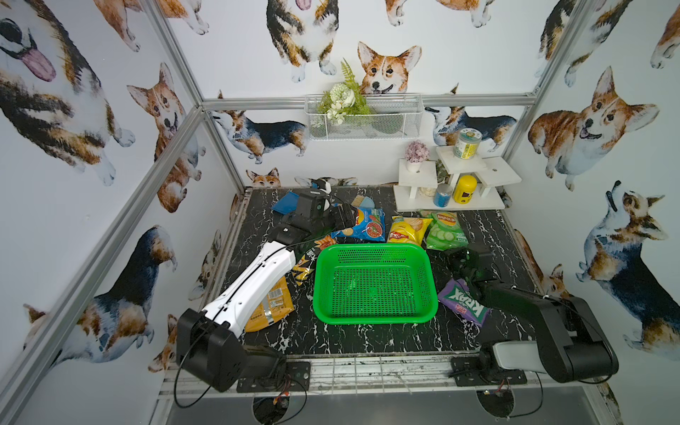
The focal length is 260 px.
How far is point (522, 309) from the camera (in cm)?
54.7
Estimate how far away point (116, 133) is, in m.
0.614
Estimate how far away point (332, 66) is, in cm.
87.3
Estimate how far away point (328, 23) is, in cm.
78.2
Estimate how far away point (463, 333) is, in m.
0.829
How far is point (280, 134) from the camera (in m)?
1.059
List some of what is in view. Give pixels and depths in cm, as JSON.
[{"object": "white tiered display shelf", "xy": [447, 182], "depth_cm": 114.5}, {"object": "blue glitter can", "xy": [442, 195], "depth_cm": 109.7}, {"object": "yellow canister", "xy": [465, 188], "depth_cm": 108.5}, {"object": "pink flower in white pot", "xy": [416, 152], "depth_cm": 99.8}, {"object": "green and white artificial plant", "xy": [344, 98], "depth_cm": 79.3}]
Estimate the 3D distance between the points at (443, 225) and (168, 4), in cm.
107.9
